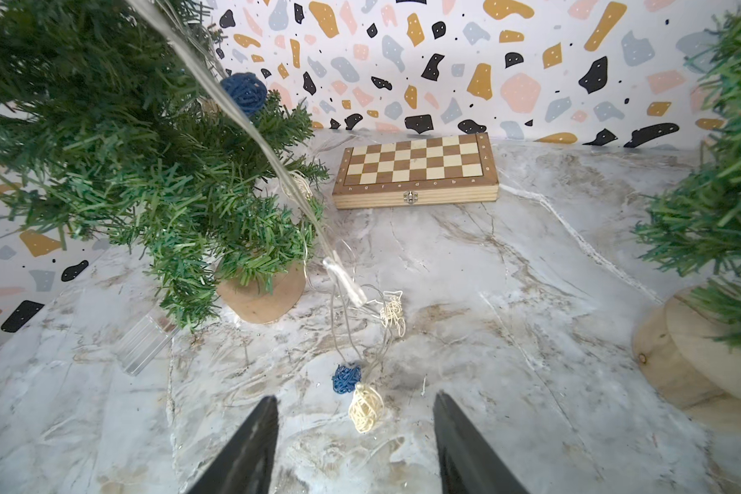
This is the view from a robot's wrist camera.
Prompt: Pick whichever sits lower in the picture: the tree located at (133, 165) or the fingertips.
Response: The fingertips

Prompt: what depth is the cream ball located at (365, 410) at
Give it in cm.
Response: About 27 cm

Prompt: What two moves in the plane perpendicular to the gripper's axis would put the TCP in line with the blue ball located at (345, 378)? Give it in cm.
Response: Left 1 cm, down 15 cm

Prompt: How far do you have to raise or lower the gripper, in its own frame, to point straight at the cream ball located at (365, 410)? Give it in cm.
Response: Down 16 cm

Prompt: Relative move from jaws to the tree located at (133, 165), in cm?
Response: Left 14 cm, up 5 cm, forward 12 cm

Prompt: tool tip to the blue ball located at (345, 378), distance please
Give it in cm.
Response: About 21 cm

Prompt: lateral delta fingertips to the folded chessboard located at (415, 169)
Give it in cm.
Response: Right 9 cm

